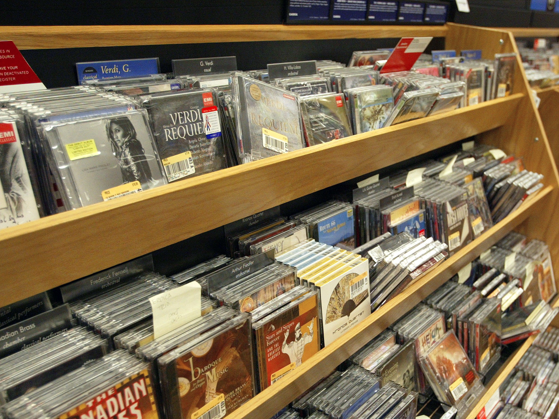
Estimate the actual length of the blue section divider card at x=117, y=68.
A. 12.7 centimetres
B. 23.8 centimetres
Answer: A.
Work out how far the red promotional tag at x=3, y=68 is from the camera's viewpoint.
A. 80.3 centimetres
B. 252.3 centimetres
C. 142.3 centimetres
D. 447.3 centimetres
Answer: A.
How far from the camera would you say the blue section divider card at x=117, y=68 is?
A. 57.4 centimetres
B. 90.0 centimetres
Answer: B.
